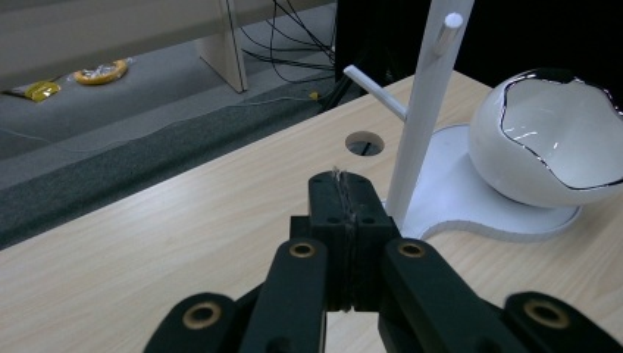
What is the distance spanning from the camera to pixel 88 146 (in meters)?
1.429

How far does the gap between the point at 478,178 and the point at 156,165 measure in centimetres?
131.0

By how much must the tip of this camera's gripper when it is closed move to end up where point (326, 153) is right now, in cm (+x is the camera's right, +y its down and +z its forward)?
(1.0, -3.7, 28.9)

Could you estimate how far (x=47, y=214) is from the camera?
1.168 metres

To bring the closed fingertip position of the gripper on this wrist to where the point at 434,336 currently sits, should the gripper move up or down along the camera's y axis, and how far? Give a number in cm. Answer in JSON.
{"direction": "down", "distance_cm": 1.8}

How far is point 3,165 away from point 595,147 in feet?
6.183

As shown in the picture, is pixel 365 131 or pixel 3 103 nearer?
pixel 365 131

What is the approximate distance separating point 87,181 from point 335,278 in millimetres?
1508

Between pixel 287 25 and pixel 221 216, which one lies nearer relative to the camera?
pixel 221 216

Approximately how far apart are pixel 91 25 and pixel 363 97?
1.170 metres

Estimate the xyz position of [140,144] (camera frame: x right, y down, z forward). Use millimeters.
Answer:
(-776, -145, 1439)

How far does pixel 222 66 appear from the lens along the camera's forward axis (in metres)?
1.747

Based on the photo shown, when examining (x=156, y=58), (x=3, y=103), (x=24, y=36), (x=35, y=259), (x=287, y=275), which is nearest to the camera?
(x=287, y=275)

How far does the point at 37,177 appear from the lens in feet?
4.239

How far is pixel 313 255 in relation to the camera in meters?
0.070

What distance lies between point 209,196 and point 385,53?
3.949ft

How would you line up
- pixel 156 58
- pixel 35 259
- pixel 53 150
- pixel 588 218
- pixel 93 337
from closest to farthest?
1. pixel 93 337
2. pixel 35 259
3. pixel 588 218
4. pixel 53 150
5. pixel 156 58

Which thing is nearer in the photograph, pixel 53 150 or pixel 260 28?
pixel 53 150

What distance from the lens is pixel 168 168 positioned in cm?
134.1

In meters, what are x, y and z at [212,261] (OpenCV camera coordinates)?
(-0.093, 0.078, 0.297)

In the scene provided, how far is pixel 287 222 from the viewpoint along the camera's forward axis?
0.327 metres

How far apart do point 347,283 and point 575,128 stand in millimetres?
376

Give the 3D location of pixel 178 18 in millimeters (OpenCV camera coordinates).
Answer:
(-551, -655, 1310)

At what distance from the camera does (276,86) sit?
179.6cm

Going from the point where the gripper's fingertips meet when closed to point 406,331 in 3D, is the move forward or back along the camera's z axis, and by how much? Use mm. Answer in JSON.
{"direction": "back", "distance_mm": 45}

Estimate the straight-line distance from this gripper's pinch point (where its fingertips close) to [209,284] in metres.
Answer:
0.214

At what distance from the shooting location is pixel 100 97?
5.581 ft
